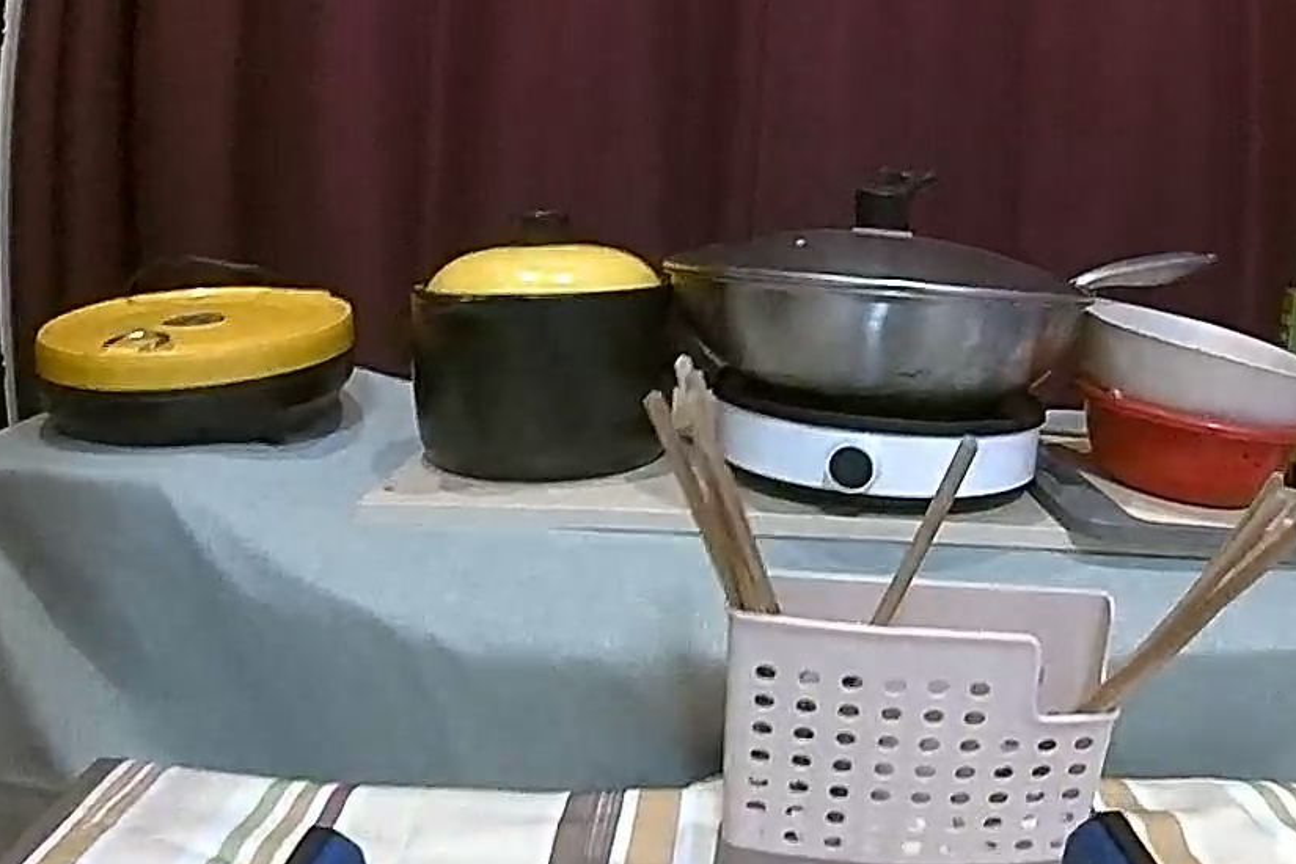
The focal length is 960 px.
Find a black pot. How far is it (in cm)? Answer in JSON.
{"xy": [538, 341], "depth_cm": 67.3}
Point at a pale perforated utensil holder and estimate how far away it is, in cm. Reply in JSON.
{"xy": [896, 767], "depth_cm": 42.7}
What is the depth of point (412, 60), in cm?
96.6
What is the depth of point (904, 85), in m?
0.940
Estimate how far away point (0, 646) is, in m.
0.614
